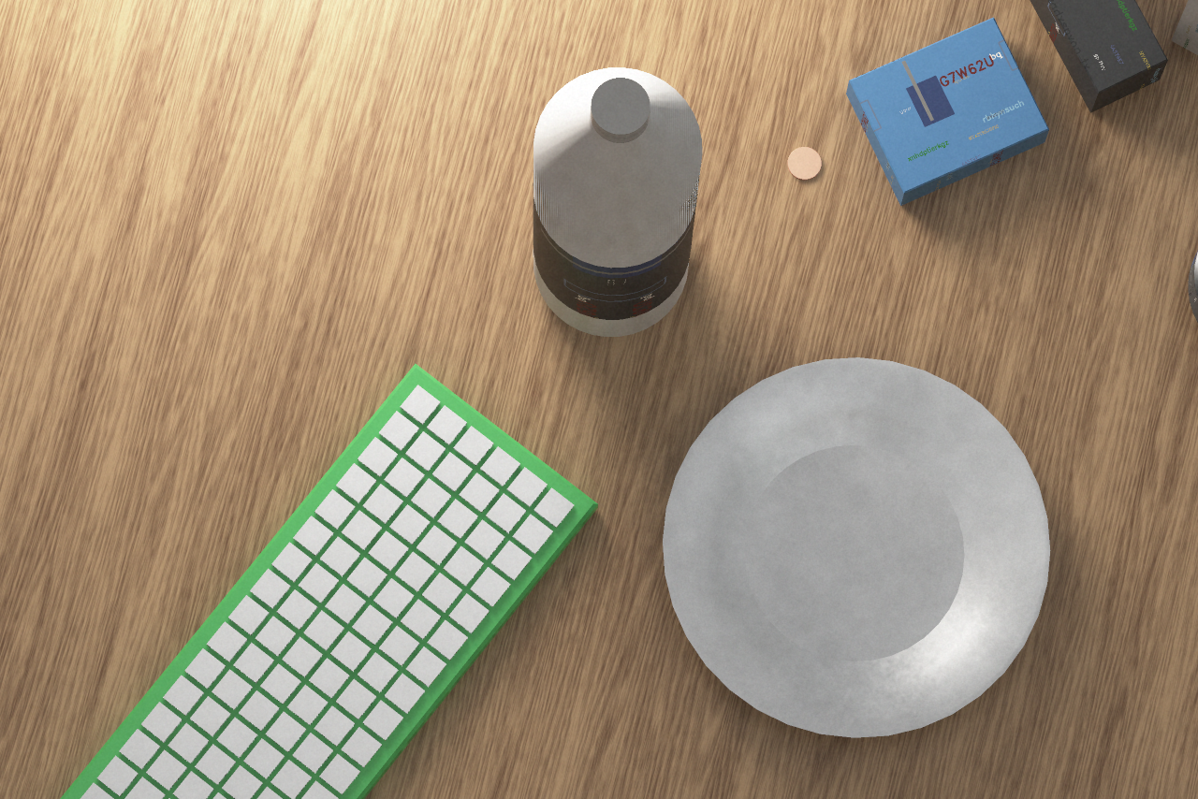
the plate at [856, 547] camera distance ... 2.78 metres.
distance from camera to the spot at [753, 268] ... 2.82 metres.
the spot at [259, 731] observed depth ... 2.74 metres.
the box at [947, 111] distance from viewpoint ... 2.81 metres.
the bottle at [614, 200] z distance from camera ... 2.56 metres.
